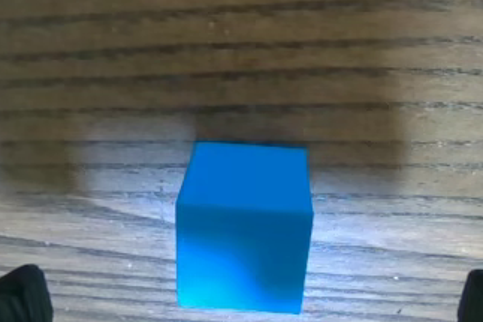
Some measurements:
> In your own frame, how far and which ways do you need to move to touch the blue cube?
0.2 cm to the left, 1.6 cm up and 0.1 cm forward in the gripper frame.
